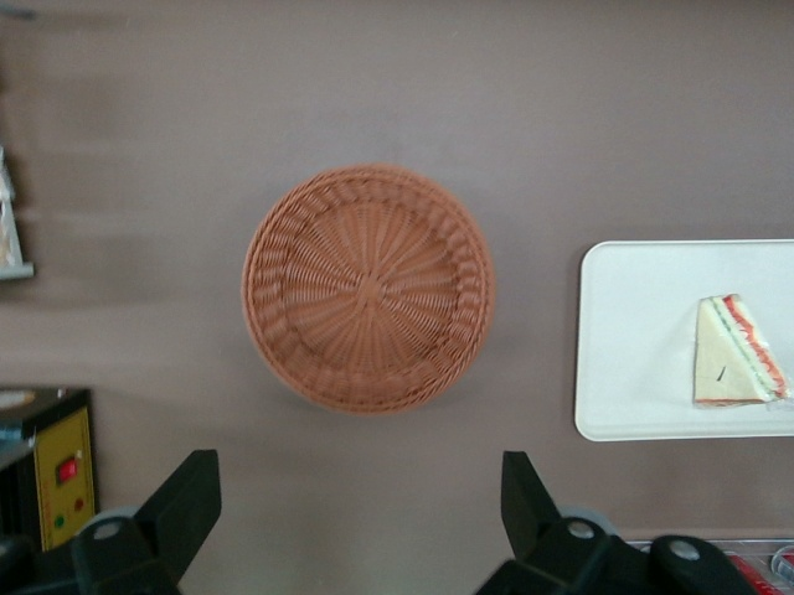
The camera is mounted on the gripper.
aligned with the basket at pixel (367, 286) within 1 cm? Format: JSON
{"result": false}
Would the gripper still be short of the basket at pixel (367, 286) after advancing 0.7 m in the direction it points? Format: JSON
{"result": false}
